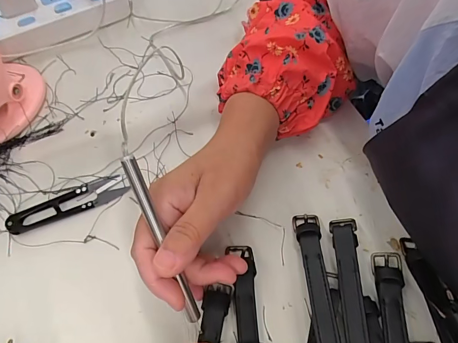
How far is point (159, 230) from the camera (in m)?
0.228
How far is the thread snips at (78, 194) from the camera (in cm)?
30.7
